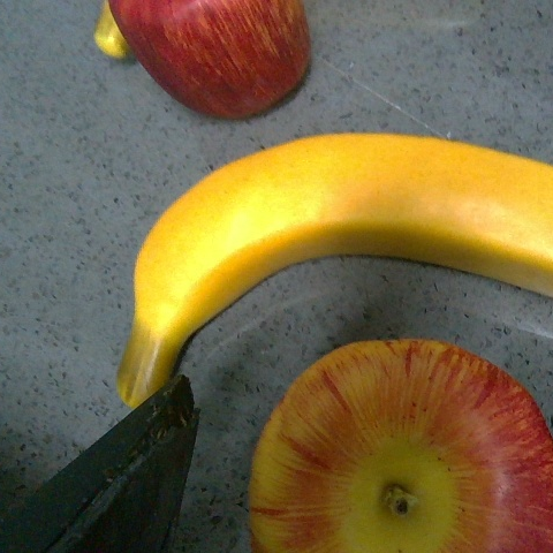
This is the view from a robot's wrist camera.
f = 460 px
Which side of centre, right or left, is the only one the apple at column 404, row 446 is present in?
Answer: right
If the apple must end up exactly halfway across the photo, which way does it travel, left or right?
Answer: left
